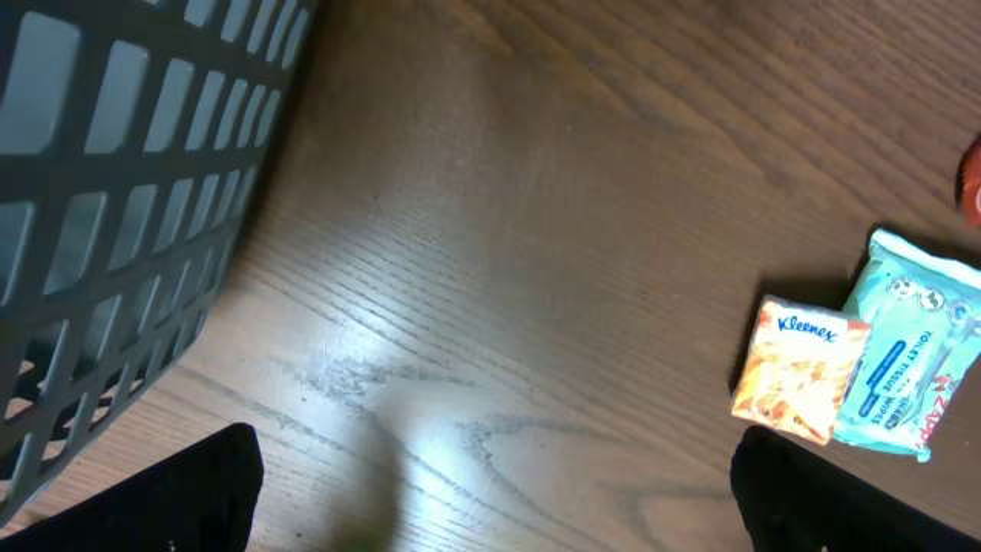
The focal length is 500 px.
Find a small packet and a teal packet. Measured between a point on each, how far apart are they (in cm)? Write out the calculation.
Small packet: pixel (808, 339), depth ≈ 28.1 cm
Teal packet: pixel (914, 298), depth ≈ 28.2 cm
Gap in the image plane ≈ 6.6 cm
Depth gap = 28.2 − 28.1 = 0.1 cm
Straight-line distance = √(gap in the image plane² + depth gap²) = √(6.6² + 0.1²) = 6.6 cm
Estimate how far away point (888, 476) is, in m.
0.338
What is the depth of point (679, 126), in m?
0.281
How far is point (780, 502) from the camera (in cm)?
8.0
